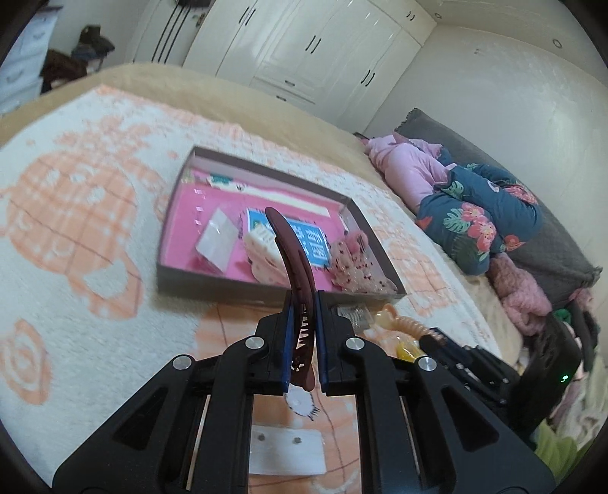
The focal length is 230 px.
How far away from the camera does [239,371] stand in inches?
2.47

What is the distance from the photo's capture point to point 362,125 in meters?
2.743

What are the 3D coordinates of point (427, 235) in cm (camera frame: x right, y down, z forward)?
(43.8, -2.3, 74.8)

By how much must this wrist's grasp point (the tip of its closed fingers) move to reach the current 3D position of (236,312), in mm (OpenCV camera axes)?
(-61, 29, 69)

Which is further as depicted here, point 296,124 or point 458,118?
point 458,118

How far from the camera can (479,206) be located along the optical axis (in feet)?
2.253

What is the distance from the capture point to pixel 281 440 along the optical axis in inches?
4.73

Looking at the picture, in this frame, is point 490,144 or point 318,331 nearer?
point 318,331

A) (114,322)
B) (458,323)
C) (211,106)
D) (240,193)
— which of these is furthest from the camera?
(211,106)

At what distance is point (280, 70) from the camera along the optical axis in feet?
6.724

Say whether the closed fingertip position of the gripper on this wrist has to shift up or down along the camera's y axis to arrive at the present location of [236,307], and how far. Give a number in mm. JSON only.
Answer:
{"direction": "down", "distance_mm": 26}

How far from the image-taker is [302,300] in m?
0.105

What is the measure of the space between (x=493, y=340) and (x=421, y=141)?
1.582m

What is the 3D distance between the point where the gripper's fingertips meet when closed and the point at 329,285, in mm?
165

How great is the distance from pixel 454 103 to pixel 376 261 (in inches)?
93.30

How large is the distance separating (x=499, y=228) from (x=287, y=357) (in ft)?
3.173

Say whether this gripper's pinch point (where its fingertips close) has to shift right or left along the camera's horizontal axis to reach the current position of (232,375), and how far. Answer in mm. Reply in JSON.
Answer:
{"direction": "left", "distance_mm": 21}

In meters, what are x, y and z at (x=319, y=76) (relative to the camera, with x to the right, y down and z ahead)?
(0.183, -1.885, 2.183)

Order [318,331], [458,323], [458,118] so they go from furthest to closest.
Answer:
[458,118] > [458,323] > [318,331]

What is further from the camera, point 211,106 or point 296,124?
point 296,124

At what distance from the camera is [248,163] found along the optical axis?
0.347m

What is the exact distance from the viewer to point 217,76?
74.99 inches

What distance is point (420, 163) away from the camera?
0.890m

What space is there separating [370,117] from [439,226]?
2.563 m

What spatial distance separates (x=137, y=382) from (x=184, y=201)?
0.215 meters

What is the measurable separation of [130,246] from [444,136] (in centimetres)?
217.6

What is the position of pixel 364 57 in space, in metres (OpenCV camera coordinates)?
(0.715, -2.179, 2.070)
